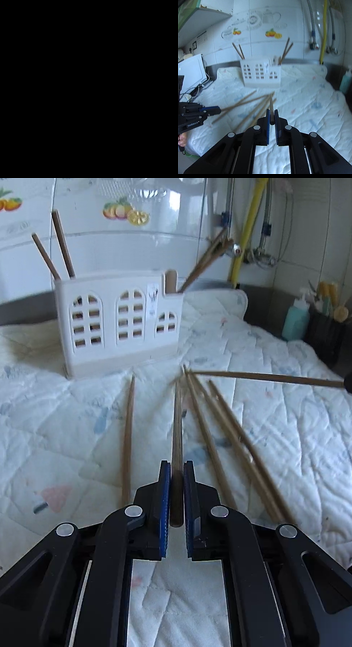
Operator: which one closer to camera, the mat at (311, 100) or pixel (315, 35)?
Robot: the mat at (311, 100)
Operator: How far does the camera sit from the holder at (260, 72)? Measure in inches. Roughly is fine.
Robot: 14 inches
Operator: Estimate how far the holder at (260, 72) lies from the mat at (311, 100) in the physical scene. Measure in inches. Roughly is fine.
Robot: 10 inches
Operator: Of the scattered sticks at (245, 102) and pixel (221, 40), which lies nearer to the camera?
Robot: the scattered sticks at (245, 102)
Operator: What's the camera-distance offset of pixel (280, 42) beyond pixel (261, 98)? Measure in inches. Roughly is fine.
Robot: 4 inches
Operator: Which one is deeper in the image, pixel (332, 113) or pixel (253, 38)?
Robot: pixel (253, 38)
